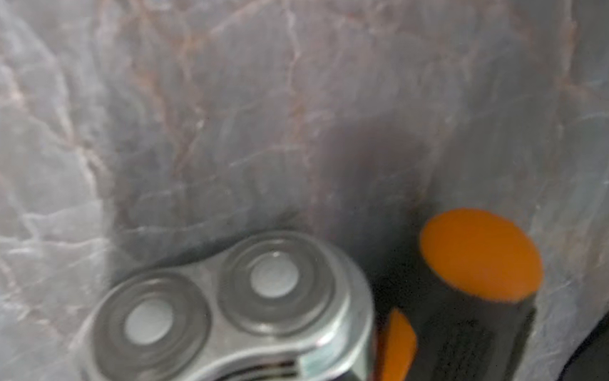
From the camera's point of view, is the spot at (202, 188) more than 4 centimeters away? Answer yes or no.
yes

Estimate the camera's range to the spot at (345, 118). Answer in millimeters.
96 millimeters

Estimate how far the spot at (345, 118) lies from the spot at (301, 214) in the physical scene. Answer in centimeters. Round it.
2 centimeters

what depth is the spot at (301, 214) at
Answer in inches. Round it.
4 inches

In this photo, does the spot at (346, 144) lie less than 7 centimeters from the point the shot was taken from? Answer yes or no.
no

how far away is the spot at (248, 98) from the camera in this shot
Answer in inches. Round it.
3 inches

